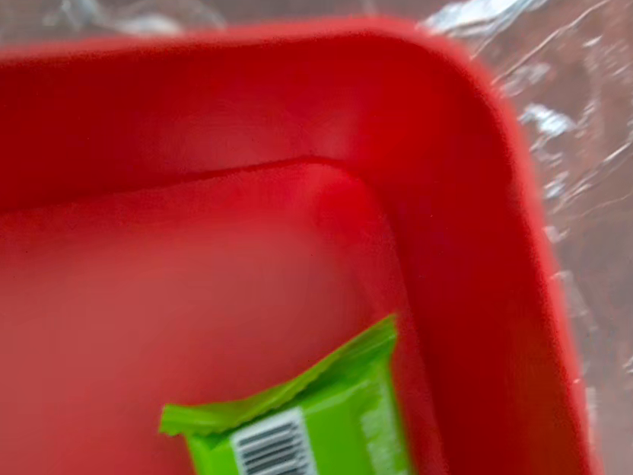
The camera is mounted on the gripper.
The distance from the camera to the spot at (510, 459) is 9.2 centimetres.
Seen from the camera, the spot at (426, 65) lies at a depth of 8.1 centimetres.
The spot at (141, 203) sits 12.0 centimetres from the camera.
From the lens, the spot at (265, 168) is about 12.7 centimetres away.
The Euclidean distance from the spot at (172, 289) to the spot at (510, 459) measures 8.0 centimetres.
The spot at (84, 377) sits 11.0 centimetres from the camera.
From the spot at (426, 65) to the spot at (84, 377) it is 9.0 centimetres.
